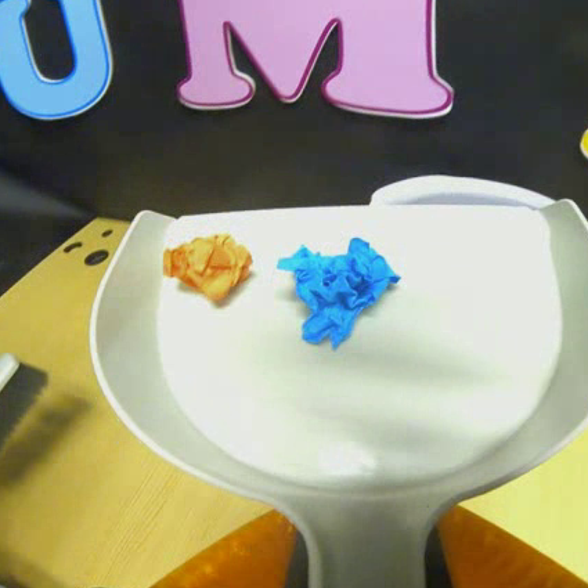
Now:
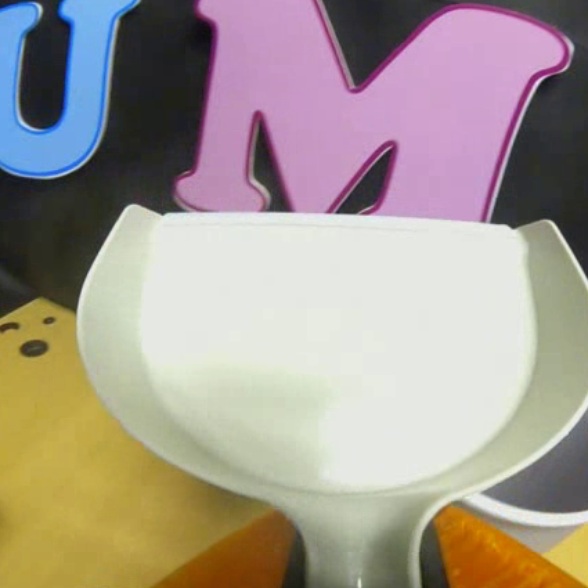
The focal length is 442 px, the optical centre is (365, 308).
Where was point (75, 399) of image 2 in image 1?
hidden
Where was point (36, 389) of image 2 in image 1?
hidden
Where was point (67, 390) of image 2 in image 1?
hidden
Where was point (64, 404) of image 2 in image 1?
hidden
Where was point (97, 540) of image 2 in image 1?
hidden
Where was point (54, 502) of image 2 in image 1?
hidden
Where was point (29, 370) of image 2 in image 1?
hidden
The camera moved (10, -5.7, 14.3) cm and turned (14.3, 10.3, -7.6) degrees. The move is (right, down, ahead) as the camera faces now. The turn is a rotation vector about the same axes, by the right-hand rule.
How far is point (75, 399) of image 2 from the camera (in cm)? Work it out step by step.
In image 1: hidden, so can't triangulate
Depth ~ 49.6 cm
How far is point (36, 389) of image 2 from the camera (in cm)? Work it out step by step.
In image 1: hidden, so can't triangulate
Depth ~ 48.3 cm
